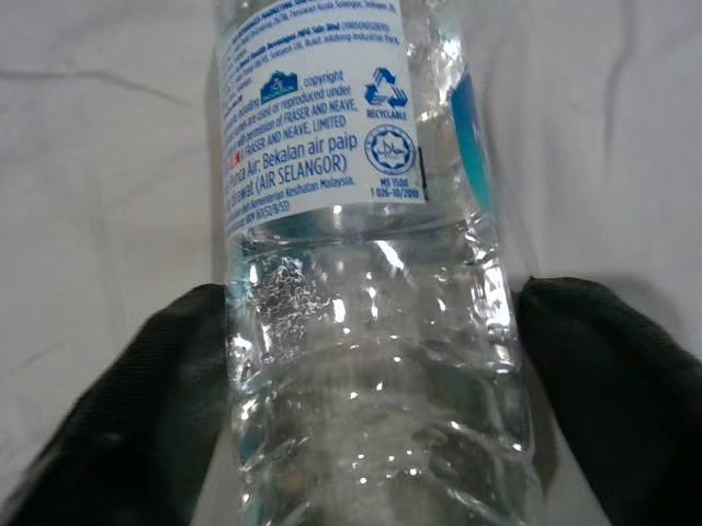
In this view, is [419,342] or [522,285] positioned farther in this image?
[522,285]

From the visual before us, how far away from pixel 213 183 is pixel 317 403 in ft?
0.22

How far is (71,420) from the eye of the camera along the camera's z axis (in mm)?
61

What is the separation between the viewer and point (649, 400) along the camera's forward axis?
0.06 m

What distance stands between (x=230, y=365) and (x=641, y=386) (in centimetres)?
6.9

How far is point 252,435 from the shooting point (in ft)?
0.27

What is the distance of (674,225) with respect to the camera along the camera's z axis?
10.0 centimetres

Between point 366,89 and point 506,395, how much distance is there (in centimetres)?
6.1

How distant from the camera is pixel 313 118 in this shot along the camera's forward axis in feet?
0.26

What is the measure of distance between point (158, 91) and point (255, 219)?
6.8 cm

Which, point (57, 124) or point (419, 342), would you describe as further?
point (57, 124)

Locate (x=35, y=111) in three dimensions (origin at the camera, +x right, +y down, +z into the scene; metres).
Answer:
(-0.090, -0.043, 0.125)

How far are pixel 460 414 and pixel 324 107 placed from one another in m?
0.06

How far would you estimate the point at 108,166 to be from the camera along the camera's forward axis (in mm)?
120

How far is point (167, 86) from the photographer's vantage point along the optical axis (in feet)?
0.41

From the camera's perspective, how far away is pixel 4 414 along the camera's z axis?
103 millimetres

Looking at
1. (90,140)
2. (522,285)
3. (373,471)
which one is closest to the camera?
(373,471)

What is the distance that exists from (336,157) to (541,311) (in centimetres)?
4.9

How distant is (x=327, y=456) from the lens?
0.08 meters

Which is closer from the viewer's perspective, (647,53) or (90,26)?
(647,53)

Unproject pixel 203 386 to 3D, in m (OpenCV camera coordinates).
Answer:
(-0.026, 0.022, 0.078)

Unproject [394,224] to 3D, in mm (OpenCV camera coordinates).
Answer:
(7, -7, 79)

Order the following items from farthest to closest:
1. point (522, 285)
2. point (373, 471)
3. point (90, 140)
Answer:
1. point (90, 140)
2. point (522, 285)
3. point (373, 471)
